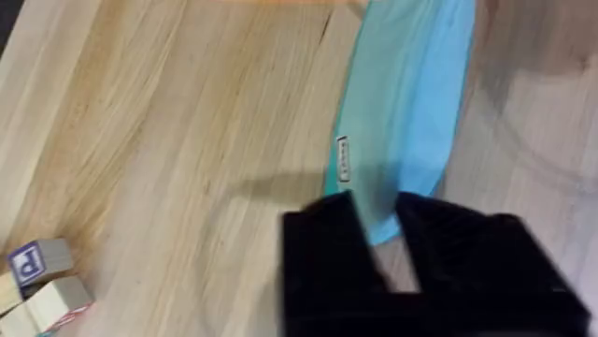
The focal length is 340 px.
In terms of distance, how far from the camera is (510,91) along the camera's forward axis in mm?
277

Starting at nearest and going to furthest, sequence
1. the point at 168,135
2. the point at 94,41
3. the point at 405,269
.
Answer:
the point at 405,269 → the point at 168,135 → the point at 94,41

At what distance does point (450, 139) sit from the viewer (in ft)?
0.774

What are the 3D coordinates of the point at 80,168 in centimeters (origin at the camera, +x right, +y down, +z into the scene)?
(-20.5, -0.4, 32.3)

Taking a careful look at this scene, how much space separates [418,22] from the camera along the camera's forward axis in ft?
0.690

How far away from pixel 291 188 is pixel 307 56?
4.69 inches

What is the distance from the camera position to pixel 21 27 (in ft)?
1.164

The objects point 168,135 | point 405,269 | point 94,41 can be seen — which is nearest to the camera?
point 405,269

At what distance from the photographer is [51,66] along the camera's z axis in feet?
1.125

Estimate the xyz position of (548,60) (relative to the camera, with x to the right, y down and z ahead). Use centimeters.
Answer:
(20.5, -9.1, 27.6)

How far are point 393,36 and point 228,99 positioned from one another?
0.515 feet

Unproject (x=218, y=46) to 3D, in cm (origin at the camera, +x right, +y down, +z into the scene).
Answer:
(-7.3, -11.8, 31.9)

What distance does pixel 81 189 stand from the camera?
1.049ft

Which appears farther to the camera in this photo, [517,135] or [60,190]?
[60,190]

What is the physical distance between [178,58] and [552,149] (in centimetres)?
33.1

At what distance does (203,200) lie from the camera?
30.2 centimetres

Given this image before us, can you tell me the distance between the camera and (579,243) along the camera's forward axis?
25.7 cm

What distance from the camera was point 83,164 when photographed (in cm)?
32.3

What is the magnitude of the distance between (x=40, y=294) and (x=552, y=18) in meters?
0.477

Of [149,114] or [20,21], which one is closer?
[149,114]

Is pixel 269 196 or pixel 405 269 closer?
pixel 405 269

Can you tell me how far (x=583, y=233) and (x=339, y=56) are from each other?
9.32 inches

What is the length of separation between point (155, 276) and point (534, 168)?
1.072 feet
